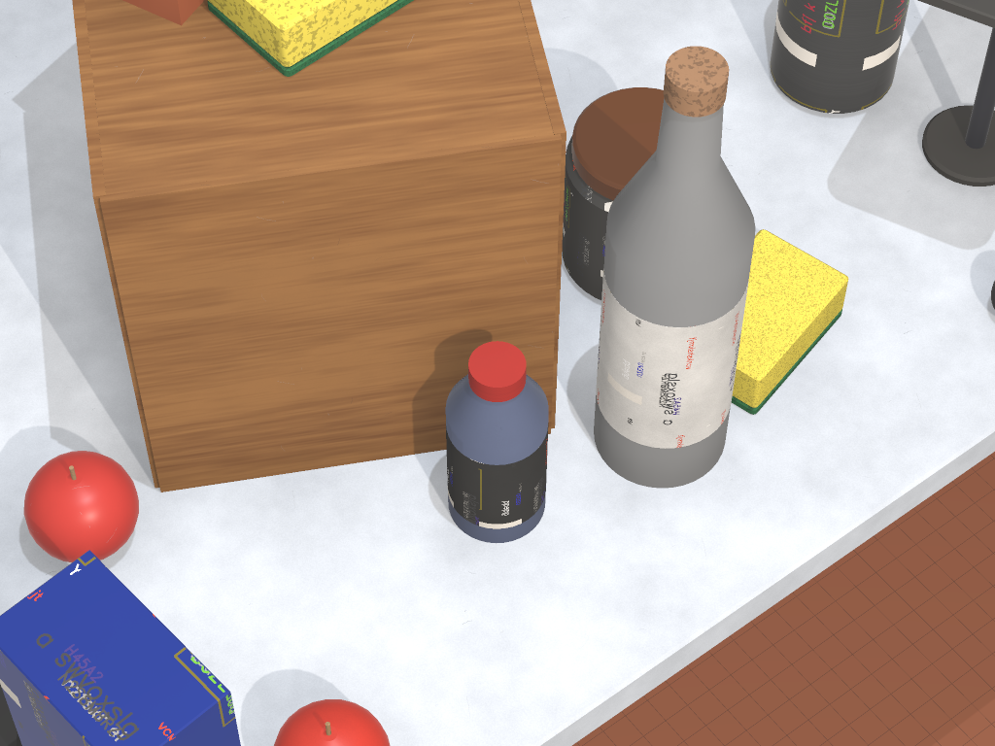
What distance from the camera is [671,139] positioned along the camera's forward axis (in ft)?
3.65

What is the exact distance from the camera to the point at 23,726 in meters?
1.11

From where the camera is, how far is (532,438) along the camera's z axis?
1.22 m

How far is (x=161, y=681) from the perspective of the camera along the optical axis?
104.0cm

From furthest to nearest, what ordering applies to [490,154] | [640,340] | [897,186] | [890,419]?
[897,186]
[890,419]
[640,340]
[490,154]

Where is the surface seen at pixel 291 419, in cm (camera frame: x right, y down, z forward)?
(-11.3, 2.5, 127.4)

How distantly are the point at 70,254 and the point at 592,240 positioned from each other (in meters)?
0.32

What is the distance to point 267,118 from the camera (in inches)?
44.74

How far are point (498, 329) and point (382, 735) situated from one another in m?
0.23

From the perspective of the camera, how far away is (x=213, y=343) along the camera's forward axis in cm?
120.8

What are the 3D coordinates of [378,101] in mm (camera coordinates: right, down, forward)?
(-59, -134, 1143)

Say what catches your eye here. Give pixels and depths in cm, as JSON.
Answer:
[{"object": "bottle", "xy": [497, 446], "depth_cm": 121.4}]

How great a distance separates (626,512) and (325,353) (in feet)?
0.65

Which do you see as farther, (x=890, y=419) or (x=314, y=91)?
(x=890, y=419)

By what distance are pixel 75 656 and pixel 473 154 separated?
305 mm

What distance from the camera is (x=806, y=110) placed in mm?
1482

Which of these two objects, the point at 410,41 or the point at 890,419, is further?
the point at 890,419

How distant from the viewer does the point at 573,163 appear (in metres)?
1.33
